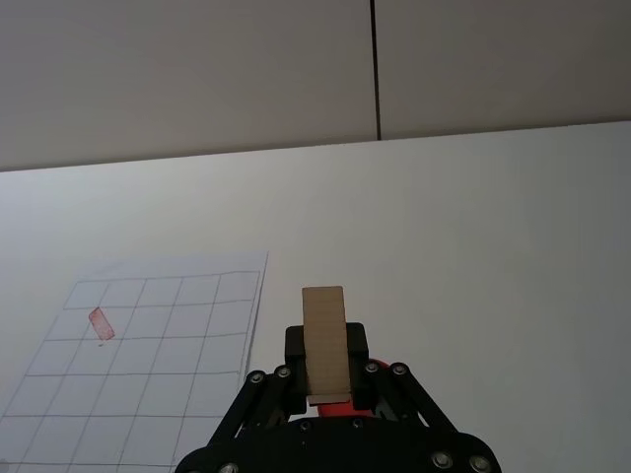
Of the two, the stamp near column 325, row 340 and the spot at pixel column 545, row 50, the farther is the spot at pixel column 545, row 50.
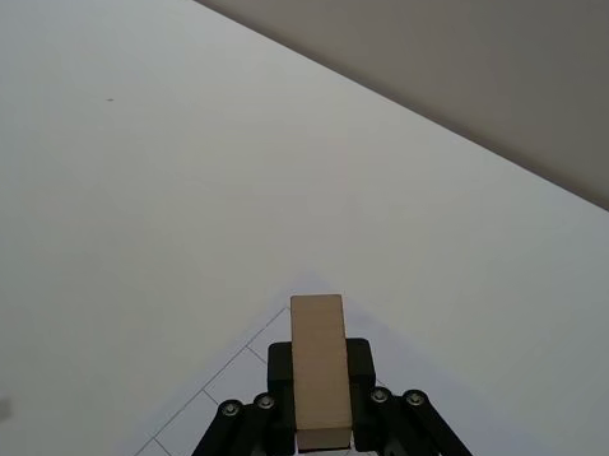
Of the two, the spot at pixel column 133, row 260 and the stamp near column 320, row 367, the farther is the spot at pixel column 133, row 260.
